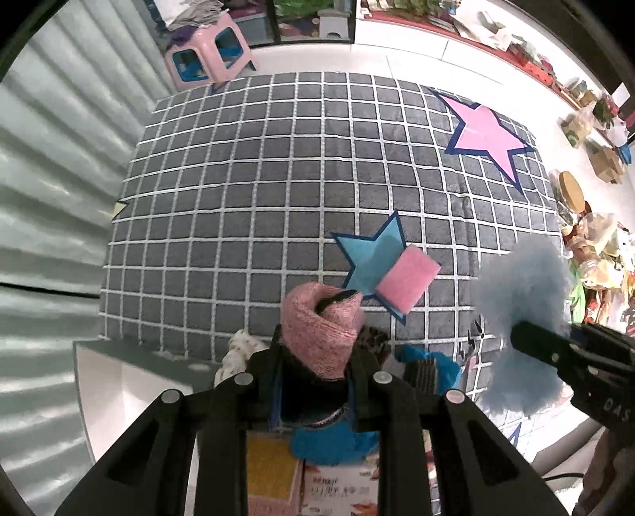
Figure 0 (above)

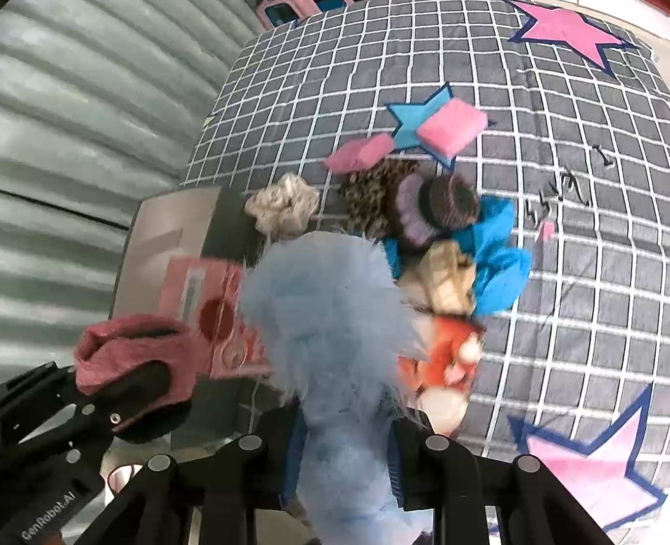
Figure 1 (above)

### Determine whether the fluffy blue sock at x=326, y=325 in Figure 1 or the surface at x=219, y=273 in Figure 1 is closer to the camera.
fluffy blue sock at x=326, y=325 in Figure 1

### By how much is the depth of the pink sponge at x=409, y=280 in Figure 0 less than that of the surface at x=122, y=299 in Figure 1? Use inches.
4.3

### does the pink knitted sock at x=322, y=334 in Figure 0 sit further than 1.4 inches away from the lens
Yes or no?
Yes

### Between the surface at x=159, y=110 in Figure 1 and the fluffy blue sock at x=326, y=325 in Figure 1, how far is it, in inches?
44.6

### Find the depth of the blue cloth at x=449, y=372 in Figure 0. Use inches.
8.6

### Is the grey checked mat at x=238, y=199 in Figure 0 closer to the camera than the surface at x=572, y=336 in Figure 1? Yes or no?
No

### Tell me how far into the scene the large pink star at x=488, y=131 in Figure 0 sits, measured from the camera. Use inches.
11.6

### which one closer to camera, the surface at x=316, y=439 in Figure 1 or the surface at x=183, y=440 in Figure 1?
surface at x=316, y=439 in Figure 1

